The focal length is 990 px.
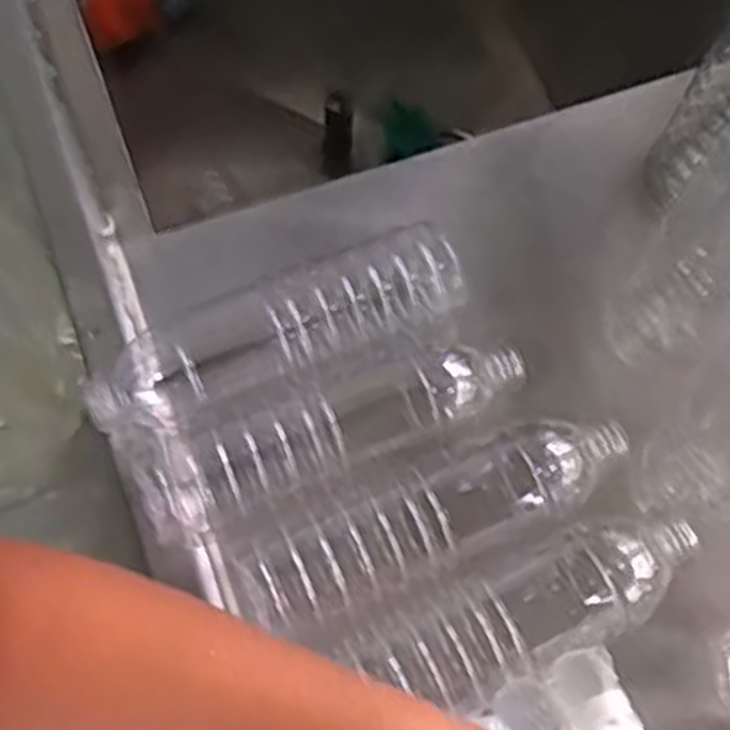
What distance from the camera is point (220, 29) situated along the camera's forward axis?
3.498 ft

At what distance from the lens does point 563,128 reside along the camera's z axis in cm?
60.6

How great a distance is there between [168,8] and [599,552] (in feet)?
2.66

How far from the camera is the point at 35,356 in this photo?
65.8 cm

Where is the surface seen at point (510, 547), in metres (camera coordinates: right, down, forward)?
(0.072, 0.091, 0.486)

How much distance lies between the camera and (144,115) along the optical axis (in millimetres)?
1058

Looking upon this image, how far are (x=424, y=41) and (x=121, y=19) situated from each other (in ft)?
1.08

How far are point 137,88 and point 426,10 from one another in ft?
1.05

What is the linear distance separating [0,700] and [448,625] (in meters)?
0.22

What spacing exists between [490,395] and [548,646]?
132 mm

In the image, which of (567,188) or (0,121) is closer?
(567,188)

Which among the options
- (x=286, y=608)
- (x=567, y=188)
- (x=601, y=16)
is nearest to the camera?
(x=286, y=608)

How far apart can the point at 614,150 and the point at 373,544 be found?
28.6cm

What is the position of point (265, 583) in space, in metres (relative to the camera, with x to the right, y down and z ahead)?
(-0.048, 0.106, 0.468)

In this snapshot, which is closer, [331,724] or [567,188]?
[331,724]

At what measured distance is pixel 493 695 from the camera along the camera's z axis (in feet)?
1.54

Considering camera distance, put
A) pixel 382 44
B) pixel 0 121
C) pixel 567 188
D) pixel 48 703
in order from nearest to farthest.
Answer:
pixel 48 703, pixel 567 188, pixel 0 121, pixel 382 44

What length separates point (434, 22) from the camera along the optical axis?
1.11 m

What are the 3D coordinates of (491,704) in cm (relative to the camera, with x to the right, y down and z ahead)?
(6.1, 16.5, 47.1)

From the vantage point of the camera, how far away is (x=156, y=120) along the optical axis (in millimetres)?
1063

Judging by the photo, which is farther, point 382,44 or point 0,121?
point 382,44

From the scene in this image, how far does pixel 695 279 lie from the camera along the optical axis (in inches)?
20.54

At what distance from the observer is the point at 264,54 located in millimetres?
1080
